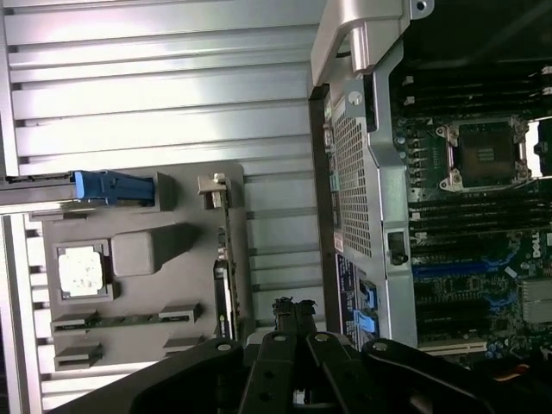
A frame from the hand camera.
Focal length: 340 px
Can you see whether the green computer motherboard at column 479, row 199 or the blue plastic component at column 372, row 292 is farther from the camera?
The more distant is the green computer motherboard.
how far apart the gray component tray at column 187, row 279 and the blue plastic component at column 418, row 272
Looks like 24.4 centimeters.
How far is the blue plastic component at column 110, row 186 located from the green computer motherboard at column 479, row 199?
Best guess: 34.8 centimeters.
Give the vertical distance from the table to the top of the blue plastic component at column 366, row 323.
It reaches 14.1 centimeters.
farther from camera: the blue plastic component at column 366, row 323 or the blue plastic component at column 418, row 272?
Looks like the blue plastic component at column 418, row 272.
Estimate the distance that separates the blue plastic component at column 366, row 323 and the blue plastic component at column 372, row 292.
My estimate is 2.6 centimeters.
